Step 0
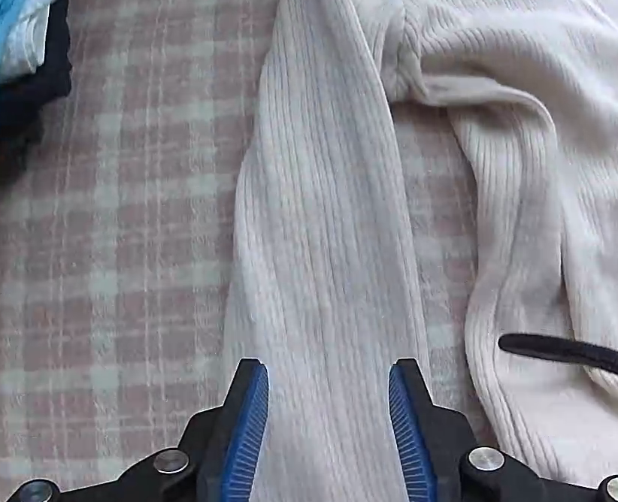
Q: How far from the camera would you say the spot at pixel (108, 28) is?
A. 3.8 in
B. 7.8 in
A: B
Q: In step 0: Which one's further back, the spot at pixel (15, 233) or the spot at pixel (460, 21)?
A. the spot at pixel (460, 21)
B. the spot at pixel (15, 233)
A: A
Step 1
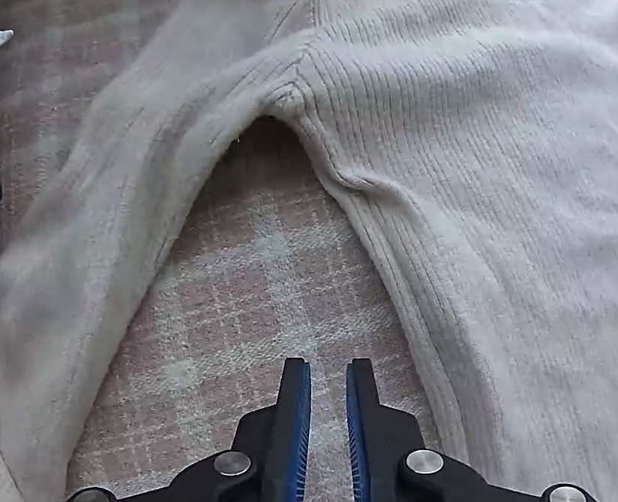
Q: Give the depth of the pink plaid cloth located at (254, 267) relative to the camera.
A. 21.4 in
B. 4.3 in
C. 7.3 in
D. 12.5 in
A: C
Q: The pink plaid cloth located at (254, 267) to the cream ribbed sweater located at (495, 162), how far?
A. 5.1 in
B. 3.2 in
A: A
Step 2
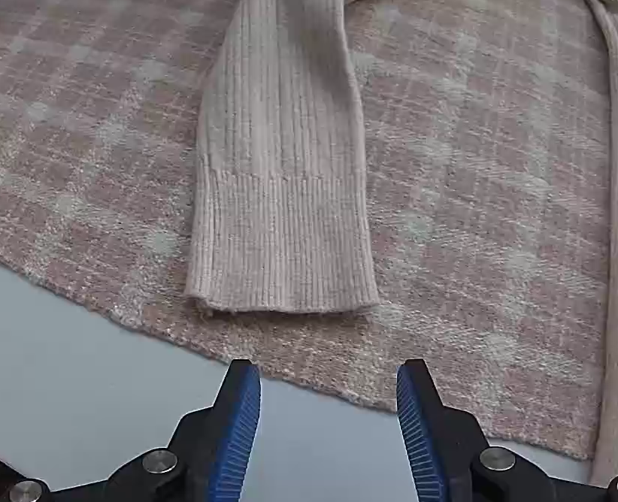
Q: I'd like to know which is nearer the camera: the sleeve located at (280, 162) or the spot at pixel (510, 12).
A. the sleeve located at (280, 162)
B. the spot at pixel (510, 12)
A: A
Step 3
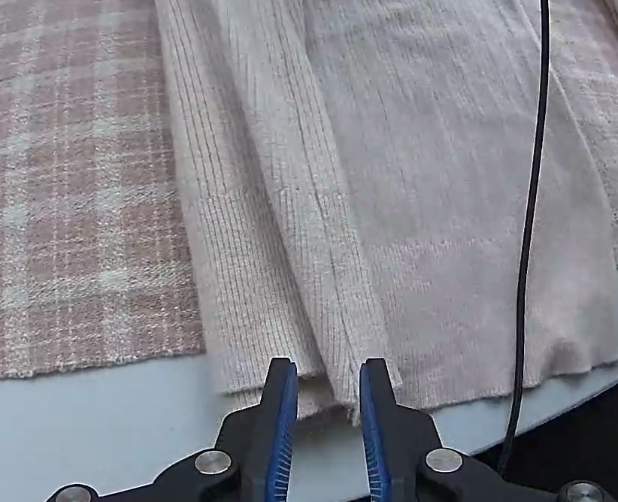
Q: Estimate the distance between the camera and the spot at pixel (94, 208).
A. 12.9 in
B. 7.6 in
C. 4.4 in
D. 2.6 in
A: B
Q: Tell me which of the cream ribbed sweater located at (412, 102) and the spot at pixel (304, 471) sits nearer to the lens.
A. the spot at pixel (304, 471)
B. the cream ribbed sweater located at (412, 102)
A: A
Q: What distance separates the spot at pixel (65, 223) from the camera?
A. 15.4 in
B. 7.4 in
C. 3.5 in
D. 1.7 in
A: B
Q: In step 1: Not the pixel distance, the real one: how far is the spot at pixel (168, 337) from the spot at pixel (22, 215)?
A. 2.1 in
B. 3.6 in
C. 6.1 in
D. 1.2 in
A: B
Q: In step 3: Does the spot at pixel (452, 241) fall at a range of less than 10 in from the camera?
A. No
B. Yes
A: B
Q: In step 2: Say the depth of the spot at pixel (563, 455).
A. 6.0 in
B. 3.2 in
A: A
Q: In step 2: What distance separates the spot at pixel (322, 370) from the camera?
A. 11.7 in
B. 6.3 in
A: B
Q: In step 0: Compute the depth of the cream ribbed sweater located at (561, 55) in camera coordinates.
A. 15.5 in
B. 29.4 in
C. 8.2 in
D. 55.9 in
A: C
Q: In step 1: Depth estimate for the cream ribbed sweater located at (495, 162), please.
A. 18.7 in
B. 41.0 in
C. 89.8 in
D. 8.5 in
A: D
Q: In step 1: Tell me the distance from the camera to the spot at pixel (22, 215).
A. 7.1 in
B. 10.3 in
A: A
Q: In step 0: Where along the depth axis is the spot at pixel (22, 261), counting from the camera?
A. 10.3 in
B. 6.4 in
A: B
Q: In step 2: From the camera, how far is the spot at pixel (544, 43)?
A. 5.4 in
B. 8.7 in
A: B
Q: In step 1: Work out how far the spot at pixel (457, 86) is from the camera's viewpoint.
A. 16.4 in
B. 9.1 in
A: B
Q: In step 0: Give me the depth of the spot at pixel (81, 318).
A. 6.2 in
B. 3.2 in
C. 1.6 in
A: A
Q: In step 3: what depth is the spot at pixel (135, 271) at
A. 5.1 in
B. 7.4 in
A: B
